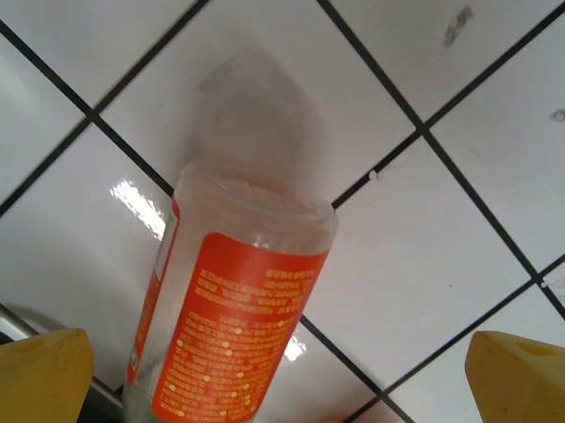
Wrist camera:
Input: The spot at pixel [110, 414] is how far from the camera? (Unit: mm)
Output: 192 millimeters
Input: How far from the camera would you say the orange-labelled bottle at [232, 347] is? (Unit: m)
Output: 0.121 meters
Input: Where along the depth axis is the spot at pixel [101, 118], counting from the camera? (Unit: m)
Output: 0.155 meters
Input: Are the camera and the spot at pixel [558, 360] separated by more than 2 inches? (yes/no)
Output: yes
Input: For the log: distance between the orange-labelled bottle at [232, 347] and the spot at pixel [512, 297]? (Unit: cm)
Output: 15.1 centimeters
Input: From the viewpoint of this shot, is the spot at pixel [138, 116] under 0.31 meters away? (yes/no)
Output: yes
